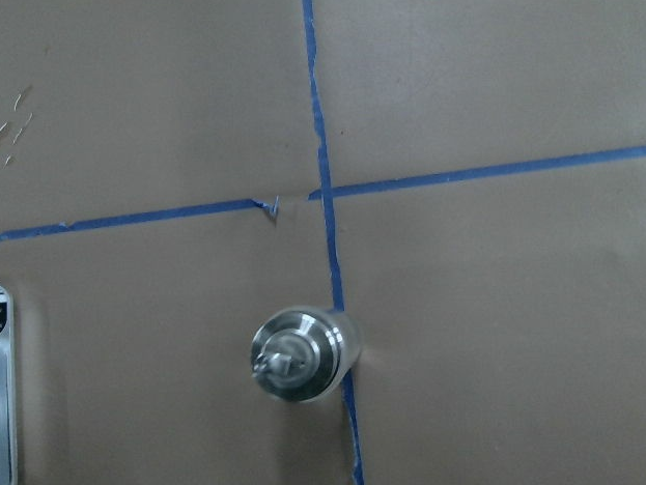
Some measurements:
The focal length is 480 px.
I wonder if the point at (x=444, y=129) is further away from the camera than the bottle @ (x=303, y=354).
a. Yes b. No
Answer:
a
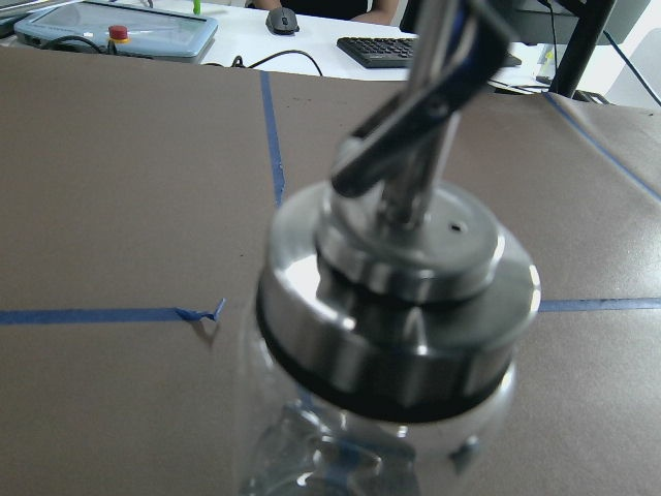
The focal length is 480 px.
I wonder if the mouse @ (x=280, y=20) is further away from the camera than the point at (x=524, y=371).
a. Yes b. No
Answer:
a
